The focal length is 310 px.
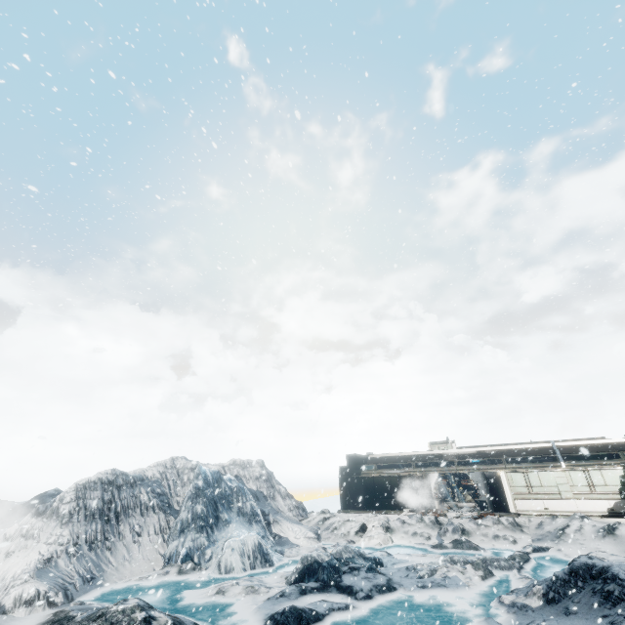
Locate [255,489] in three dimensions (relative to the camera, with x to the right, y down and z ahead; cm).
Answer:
(-491, 1523, 2684)

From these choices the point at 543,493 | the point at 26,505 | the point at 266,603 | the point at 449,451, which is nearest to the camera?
the point at 266,603

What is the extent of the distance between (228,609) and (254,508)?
10930 mm

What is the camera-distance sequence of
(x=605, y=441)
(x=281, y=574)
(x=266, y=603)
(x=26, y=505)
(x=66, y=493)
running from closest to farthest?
(x=266, y=603) → (x=281, y=574) → (x=66, y=493) → (x=605, y=441) → (x=26, y=505)

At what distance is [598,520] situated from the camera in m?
19.7

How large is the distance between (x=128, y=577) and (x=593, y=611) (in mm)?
19516

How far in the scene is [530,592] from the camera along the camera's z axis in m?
10.8

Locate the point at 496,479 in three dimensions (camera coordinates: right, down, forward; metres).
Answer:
(14.14, 12.86, 24.00)

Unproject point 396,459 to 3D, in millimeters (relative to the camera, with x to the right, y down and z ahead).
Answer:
(8215, 14293, 30391)

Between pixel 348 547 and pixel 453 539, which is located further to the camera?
pixel 453 539

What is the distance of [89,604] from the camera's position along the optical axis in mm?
12812

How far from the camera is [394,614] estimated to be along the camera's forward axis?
1144 centimetres

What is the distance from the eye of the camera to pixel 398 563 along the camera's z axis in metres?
16.2

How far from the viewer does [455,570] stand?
14.1 metres

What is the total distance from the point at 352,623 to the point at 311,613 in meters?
1.52

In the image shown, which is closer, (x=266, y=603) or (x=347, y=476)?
(x=266, y=603)

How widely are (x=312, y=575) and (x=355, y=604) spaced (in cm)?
277

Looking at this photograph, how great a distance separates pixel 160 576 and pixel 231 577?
3.69 meters

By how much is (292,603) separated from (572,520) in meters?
18.1

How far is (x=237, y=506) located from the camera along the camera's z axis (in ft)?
74.7

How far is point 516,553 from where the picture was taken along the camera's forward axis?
1636 cm

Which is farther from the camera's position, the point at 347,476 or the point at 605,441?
the point at 347,476

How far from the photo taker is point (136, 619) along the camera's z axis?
388 inches
